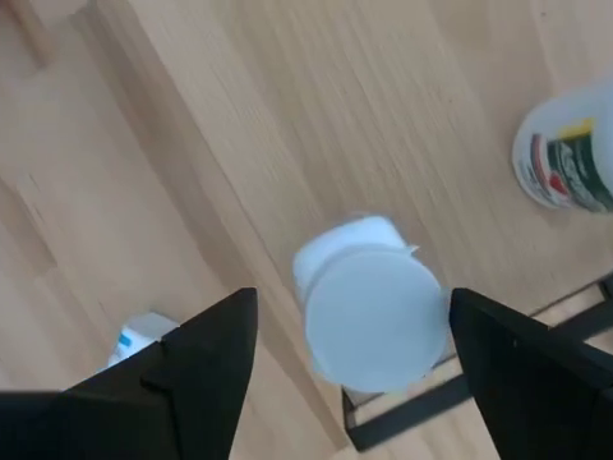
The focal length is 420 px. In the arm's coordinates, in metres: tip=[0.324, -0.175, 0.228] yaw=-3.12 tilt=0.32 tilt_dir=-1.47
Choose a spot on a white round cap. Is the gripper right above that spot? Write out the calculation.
White round cap: pixel (376, 300)
Going straight down, the gripper lands at: (358, 303)
Gap right in the picture ~ 0.004 m
Gap up in the picture ~ 0.001 m
Picture right, in the arm's axes = (cos(yaw), sin(yaw)) = (cos(-3.12), sin(-3.12)) = (-1.000, -0.022)
Picture up, in the arm's axes = (-sin(yaw), cos(yaw)) = (0.022, -1.000)
Move = gap right * picture right + gap up * picture up = 0.004 * (-1.000, -0.022) + 0.001 * (0.022, -1.000) = (-0.004, -0.001) m
Goal = tip + move = (0.324, -0.175) + (-0.004, -0.001) = (0.320, -0.176) m
Distance to move = sqrt((-0.004)**2 + (-0.001)**2) = 0.004 m
Lined up (within 0.02 m)? 0.004 < 0.02, so yes
